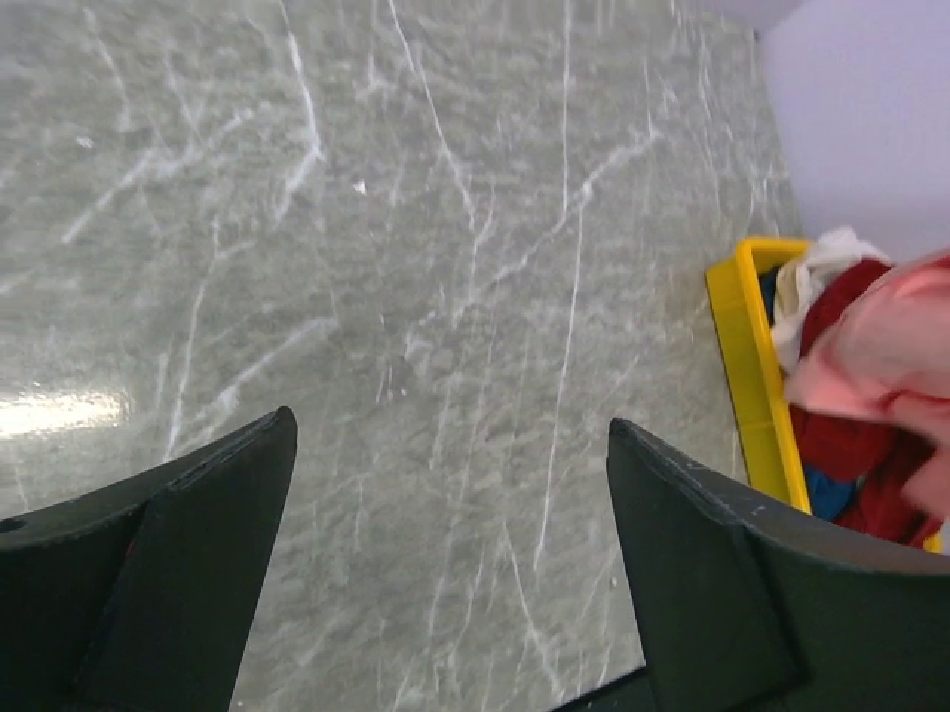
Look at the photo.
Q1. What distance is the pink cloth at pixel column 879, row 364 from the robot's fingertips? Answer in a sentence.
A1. I estimate 44.4 centimeters.

